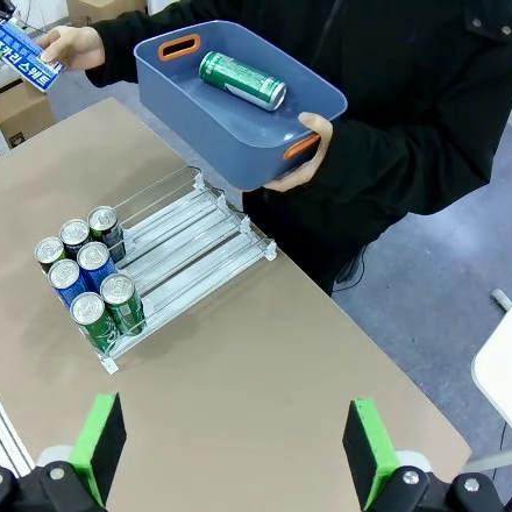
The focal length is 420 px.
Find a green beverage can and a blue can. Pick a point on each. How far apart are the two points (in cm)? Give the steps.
Green beverage can: pixel (90, 313), depth: about 58.3 cm
Blue can: pixel (97, 267), depth: about 61.9 cm
Gap in the image plane: about 6.9 cm
Depth gap = 61.9 - 58.3 = 3.6 cm
Distance = sqrt(gap in the image plane^2 + depth gap^2) = sqrt(6.9^2 + 3.6^2) = 7.8 cm
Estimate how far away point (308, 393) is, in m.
0.68
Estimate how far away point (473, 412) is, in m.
1.52
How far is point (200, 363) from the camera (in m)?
0.70
